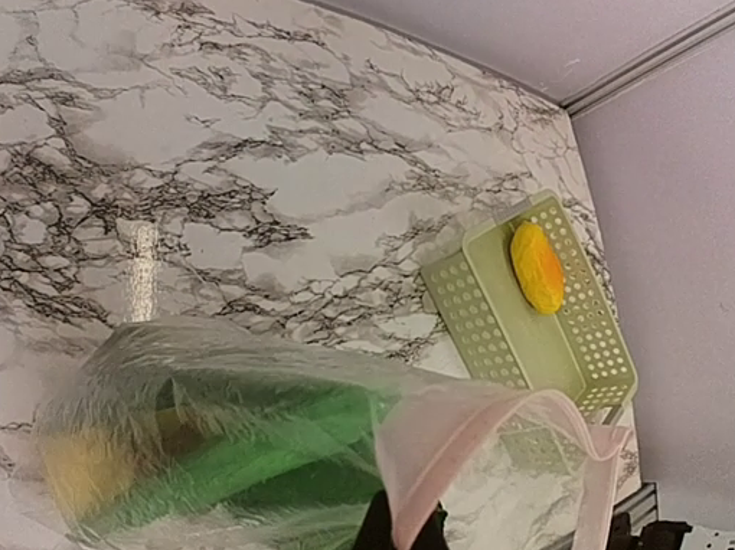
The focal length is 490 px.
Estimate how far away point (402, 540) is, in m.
0.07
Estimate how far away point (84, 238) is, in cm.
33.4
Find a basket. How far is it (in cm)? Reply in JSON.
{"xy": [571, 352], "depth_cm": 64.8}
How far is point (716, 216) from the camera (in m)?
0.67
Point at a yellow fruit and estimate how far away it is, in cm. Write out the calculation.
Pixel: (536, 265)
Edge pixels: (523, 223), (553, 313)
Size in pixels = √((553 - 523)² + (313 - 223)²) = 95 px
True size ≈ 12.2 cm
Depth = focal length × true size / size in pixels = 490 × 12.2 / 95 = 62.9 cm
